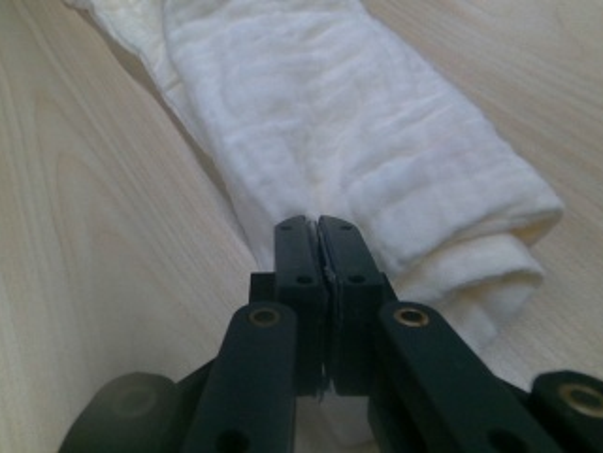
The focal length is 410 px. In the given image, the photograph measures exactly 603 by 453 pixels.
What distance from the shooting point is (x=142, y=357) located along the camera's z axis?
112 mm

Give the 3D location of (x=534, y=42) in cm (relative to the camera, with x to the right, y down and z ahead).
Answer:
(7.9, -6.3, 14.4)

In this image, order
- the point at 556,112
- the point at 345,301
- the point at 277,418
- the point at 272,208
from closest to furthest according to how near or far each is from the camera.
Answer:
the point at 277,418
the point at 345,301
the point at 272,208
the point at 556,112

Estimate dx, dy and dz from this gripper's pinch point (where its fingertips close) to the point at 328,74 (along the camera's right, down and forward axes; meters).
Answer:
(0.006, -0.053, 0.013)

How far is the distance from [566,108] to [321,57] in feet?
0.253

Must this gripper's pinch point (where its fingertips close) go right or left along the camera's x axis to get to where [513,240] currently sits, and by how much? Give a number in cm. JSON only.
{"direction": "right", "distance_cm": 4.3}

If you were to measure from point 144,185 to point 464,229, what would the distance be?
10.3 centimetres

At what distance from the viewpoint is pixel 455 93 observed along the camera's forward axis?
11.2cm

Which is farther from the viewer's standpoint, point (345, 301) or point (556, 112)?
point (556, 112)

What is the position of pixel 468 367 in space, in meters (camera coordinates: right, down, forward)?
(0.022, 0.019, 0.057)

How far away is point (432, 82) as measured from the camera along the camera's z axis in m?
0.115

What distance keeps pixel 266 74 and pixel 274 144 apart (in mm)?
33

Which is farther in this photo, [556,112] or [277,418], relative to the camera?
[556,112]

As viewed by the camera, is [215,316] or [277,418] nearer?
[277,418]

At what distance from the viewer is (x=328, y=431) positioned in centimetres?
8.5

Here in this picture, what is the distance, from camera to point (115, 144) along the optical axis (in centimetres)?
15.1

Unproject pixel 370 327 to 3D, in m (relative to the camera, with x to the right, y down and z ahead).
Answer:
(0.012, 0.018, 0.072)

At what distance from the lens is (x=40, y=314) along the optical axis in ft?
0.401

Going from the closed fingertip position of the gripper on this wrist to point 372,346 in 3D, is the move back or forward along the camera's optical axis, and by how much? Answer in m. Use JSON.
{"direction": "back", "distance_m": 0.040}

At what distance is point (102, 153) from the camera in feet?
0.491

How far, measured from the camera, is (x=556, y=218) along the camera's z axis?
0.112 meters

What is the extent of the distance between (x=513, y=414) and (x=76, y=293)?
0.397ft

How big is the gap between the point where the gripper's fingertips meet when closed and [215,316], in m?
0.032

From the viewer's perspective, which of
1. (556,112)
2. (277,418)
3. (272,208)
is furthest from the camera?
(556,112)

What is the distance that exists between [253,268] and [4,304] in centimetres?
8.3

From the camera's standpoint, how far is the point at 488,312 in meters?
0.086

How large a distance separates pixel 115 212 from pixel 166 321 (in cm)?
4.5
